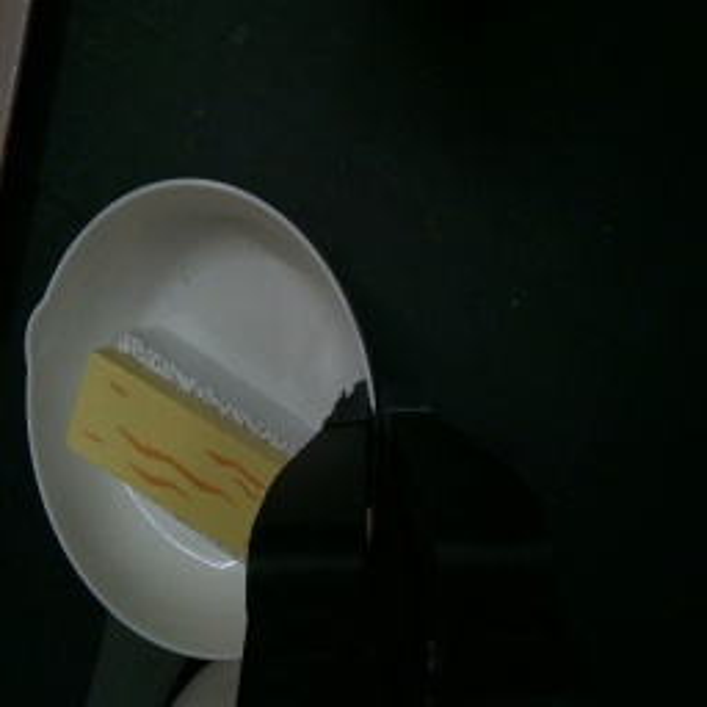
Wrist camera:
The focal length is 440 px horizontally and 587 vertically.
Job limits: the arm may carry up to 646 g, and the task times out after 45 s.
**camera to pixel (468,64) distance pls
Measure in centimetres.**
14.9 cm

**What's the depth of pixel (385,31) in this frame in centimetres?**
15.1 cm

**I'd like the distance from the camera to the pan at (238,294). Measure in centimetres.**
14.8 cm

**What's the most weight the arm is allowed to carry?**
646 g

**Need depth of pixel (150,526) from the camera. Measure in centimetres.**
15.5 cm

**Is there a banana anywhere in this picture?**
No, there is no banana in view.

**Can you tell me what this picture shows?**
A dark gripper is at the rim of a pale, pan-like dish holding a yellow block with wavy orange marks, all on a dark surface.

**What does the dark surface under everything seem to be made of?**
It looks like a dark cloth or matte mat.

